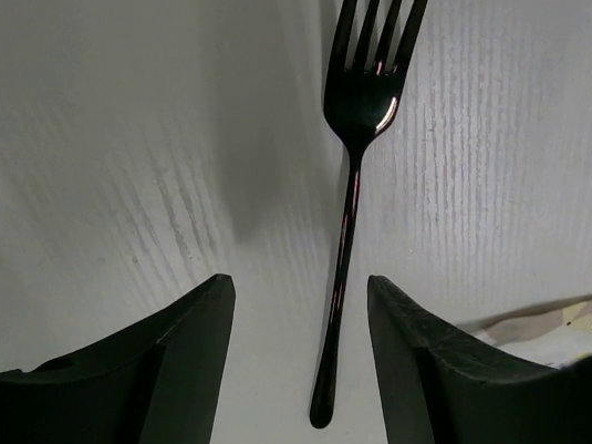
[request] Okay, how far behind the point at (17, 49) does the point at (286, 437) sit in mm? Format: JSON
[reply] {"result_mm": 98}
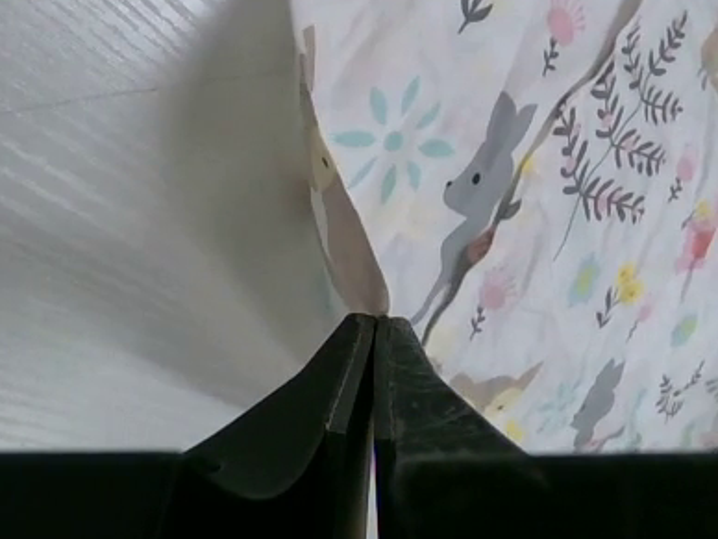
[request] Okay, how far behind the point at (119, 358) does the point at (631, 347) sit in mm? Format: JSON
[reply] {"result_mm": 218}
